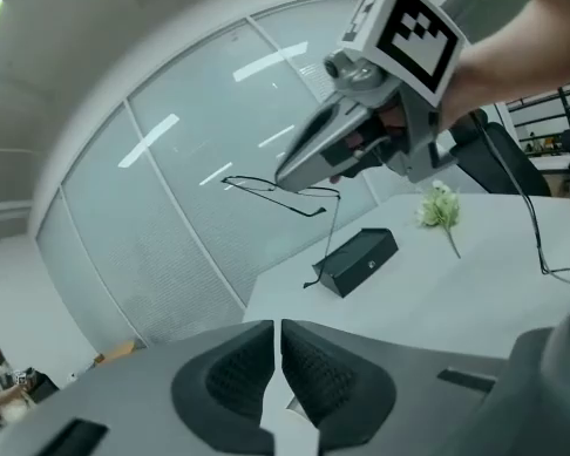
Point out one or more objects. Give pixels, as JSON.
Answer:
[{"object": "glasses", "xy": [307, 212]}]

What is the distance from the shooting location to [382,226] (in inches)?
29.49

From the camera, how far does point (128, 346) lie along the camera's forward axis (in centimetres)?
101.0

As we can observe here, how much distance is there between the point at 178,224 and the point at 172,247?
0.581 feet

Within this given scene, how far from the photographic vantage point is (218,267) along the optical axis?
1113 mm

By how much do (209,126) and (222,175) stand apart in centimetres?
34.3

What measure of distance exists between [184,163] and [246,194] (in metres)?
0.467

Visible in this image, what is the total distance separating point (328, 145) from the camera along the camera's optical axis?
0.136 metres

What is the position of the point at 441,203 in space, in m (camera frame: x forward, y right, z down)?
(0.483, 0.517, -0.086)

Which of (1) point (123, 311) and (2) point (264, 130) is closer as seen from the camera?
(2) point (264, 130)

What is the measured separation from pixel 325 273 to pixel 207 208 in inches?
33.97

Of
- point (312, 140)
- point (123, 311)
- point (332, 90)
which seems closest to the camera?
point (312, 140)

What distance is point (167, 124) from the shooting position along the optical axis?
3.236 ft

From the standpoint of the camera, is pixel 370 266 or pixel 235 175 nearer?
pixel 370 266

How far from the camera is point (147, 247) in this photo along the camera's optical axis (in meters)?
1.096

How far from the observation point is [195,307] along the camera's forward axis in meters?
1.166

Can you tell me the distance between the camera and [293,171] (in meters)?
0.161

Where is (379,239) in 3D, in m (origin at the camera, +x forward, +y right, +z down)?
(0.519, 0.293, 0.035)
